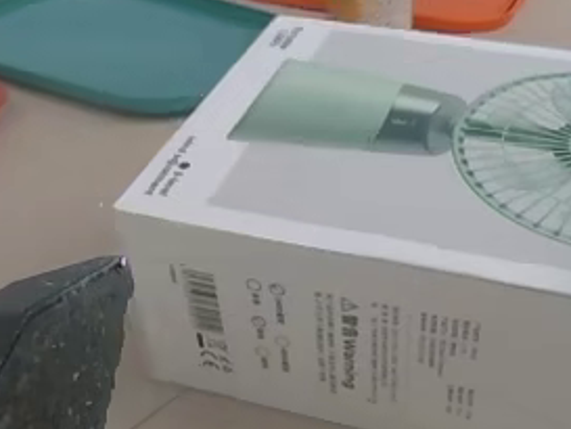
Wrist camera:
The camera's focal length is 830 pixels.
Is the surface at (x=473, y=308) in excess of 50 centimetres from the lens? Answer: No.
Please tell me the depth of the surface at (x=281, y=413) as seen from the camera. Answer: 29 centimetres.
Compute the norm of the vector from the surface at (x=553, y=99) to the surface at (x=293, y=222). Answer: 12 centimetres.
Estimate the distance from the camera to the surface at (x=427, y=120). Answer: 30 centimetres.
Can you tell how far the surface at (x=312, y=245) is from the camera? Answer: 24 centimetres.
